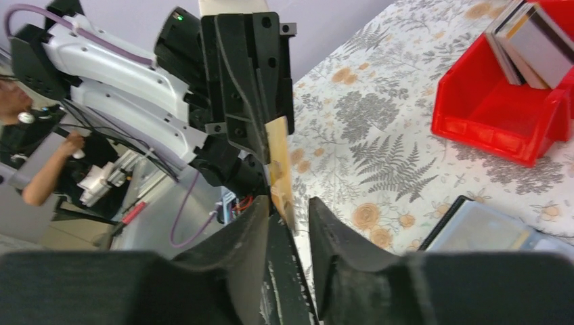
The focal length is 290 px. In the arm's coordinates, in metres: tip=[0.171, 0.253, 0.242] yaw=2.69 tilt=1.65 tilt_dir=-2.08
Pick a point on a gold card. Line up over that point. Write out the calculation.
Gold card: at (283, 175)
Where the gripper would land: (434, 323)
Offset right in the image ≈ -0.009 m
Offset up in the image ≈ 0.029 m
Image right, in the arm's axes = (cos(yaw), sin(yaw)) = (cos(2.69), sin(2.69)) = (-0.900, 0.436)
Image up, in the arm's axes = (-sin(yaw), cos(yaw)) = (-0.436, -0.900)
Move = offset right * image right + offset up * image up = -0.009 * (-0.900, 0.436) + 0.029 * (-0.436, -0.900) = (-0.005, -0.030) m
Goal = tip + move = (0.171, 0.253) + (-0.005, -0.030) = (0.166, 0.223) m
Length of the move = sqrt((-0.005)^2 + (-0.030)^2) = 0.030 m
Lined up before the move (within 0.02 m)? 0.030 >= 0.02, so no
